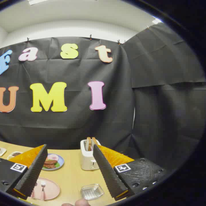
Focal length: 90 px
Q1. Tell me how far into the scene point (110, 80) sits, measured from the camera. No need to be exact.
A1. 36 in

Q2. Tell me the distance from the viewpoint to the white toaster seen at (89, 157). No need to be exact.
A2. 15 in

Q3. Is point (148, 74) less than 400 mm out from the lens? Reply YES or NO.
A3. NO

